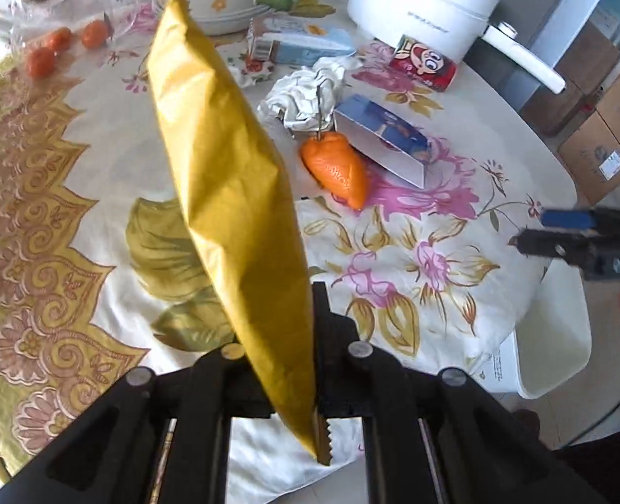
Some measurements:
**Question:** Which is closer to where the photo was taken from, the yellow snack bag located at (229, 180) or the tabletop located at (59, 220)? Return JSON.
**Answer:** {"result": "yellow snack bag"}

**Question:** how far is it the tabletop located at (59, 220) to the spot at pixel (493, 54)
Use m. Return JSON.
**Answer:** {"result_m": 0.768}

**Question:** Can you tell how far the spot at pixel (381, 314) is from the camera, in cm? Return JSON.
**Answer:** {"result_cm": 21.5}

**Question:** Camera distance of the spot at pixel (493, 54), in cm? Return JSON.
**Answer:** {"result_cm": 46.9}

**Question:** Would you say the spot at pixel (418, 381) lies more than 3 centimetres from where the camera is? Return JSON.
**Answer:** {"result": true}

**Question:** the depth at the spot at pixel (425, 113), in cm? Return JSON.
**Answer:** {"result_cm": 32.1}

